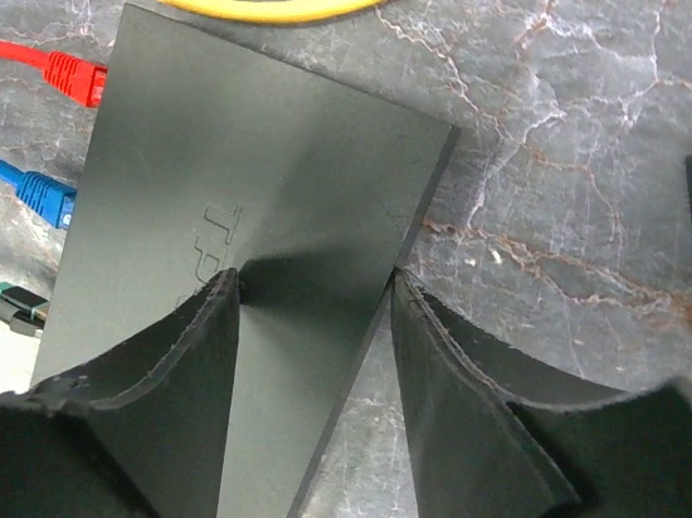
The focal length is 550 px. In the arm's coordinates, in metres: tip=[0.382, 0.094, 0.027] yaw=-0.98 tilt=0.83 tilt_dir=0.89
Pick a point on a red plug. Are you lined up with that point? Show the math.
Red plug: pixel (73, 74)
Spot straight below the gripper: (316, 280)
Error right in the image ≈ -0.086 m
Error up in the image ≈ 0.062 m
Image right, in the arm's axes = (cos(yaw), sin(yaw)) = (cos(-0.98), sin(-0.98)) = (0.557, -0.830)
Image up, in the arm's axes = (-sin(yaw), cos(yaw)) = (0.830, 0.557)
Move = error right * image right + error up * image up = -0.086 * (0.557, -0.830) + 0.062 * (0.830, 0.557) = (0.004, 0.106) m
Target = tip + move = (0.382, 0.094) + (0.004, 0.106) = (0.386, 0.200) m
Distance to move = sqrt(0.004^2 + 0.106^2) = 0.106 m
Lined up (within 0.02 m)? 0.106 >= 0.02, so no
